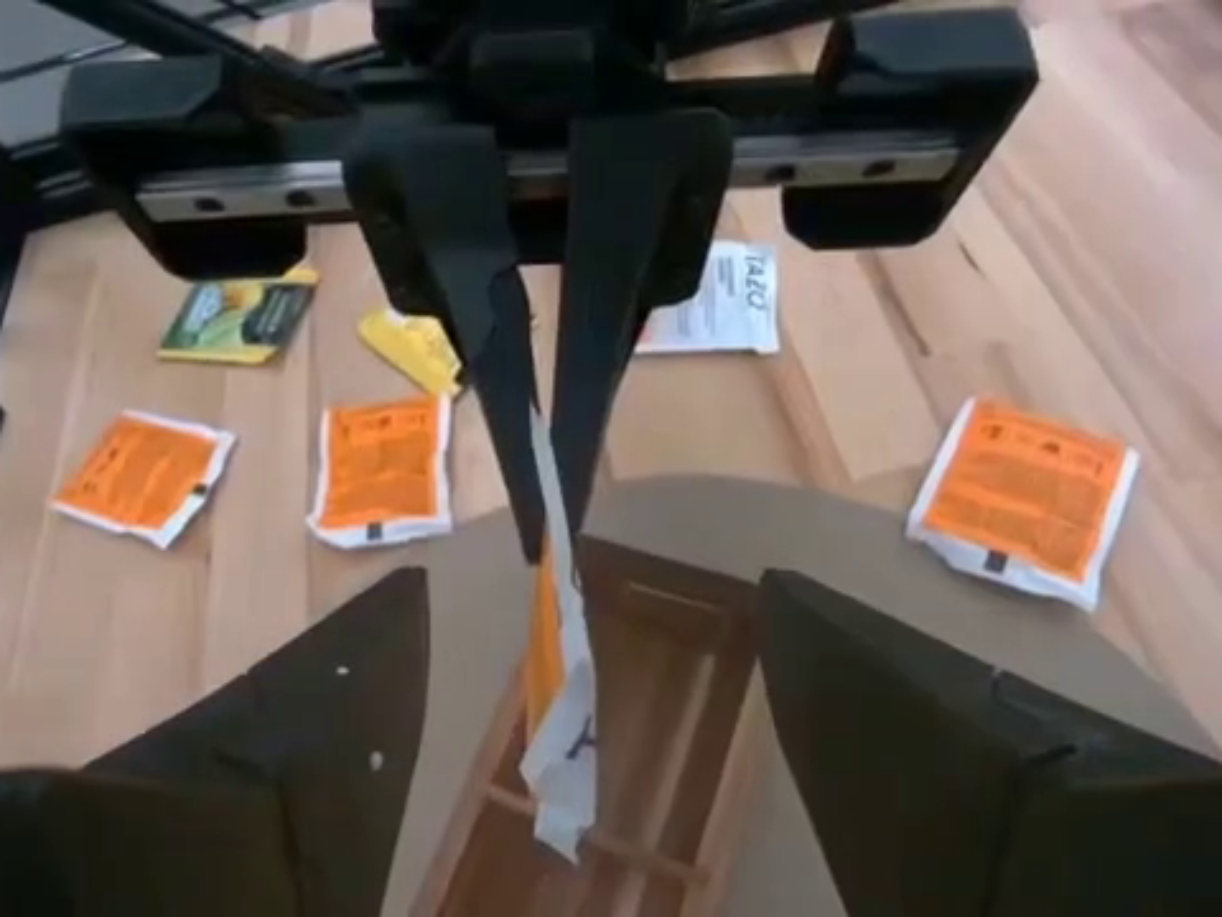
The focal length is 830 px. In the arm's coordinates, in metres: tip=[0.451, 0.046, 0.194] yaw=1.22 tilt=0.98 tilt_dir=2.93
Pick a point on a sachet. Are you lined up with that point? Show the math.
Sachet: at (553, 650)
Where the gripper would land if it went straight down: (675, 834)
Error right in the image ≈ -0.011 m
Error up in the image ≈ 0.003 m
Image right, in the arm's axes = (cos(yaw), sin(yaw)) = (cos(1.22), sin(1.22)) = (0.344, 0.939)
Image up, in the arm's axes = (-sin(yaw), cos(yaw)) = (-0.939, 0.344)
Move = error right · image right + error up · image up = -0.011 · (0.344, 0.939) + 0.003 · (-0.939, 0.344) = (-0.007, -0.009) m
Goal = tip + move = (0.451, 0.046) + (-0.007, -0.009) = (0.444, 0.037) m
Distance to move = √((-0.007)² + (-0.009)²) = 0.011 m
Lined up (within 0.02 m)? 0.011 < 0.02, so yes
